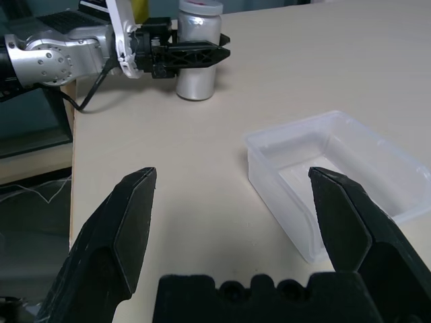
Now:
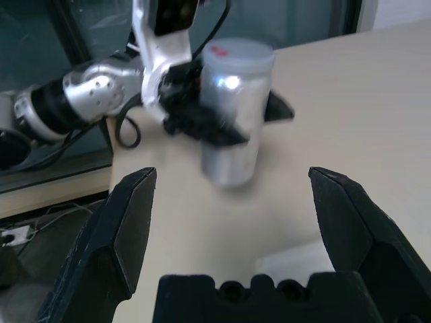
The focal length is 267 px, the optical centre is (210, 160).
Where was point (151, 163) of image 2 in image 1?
[119, 94]
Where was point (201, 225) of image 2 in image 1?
[178, 136]
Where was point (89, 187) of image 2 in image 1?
[37, 167]
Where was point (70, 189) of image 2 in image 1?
[13, 170]
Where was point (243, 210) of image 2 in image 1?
[219, 124]
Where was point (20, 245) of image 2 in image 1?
out of view
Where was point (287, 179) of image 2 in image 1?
[259, 101]
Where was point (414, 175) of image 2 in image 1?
[369, 96]
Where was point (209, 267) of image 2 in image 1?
[191, 165]
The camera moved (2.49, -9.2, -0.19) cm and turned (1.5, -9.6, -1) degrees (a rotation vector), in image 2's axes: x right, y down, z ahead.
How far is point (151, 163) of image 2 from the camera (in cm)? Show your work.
Match in image 1: (119, 94)
Lens distortion: small
Without the rotation = (119, 94) rotated by (-1.5, 9.6, 1) degrees = (168, 103)
Disparity in y = 103 - 163 = -60 px
Pixels from centre = 103 - 160 = -57 px
Depth = (focal length * move down - pixels from centre * move ahead) / disparity = (267 * (-9.2) - (-57) * (-0.19)) / (-60) = (-2456.4 - 10.83) / (-60) = -2467.23 / (-60) = 41.1 cm
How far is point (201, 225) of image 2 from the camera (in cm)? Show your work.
Match in image 1: (178, 136)
Lens distortion: small
Without the rotation = (178, 136) rotated by (-1.5, 9.6, 1) degrees = (223, 143)
Disparity in y = 143 - 225 = -82 px
Pixels from centre = 143 - 160 = -17 px
Depth = (focal length * move down - pixels from centre * move ahead) / disparity = (267 * (-9.2) - (-17) * (-0.19)) / (-82) = (-2456.4 - 3.23) / (-82) = -2459.63 / (-82) = 30.0 cm
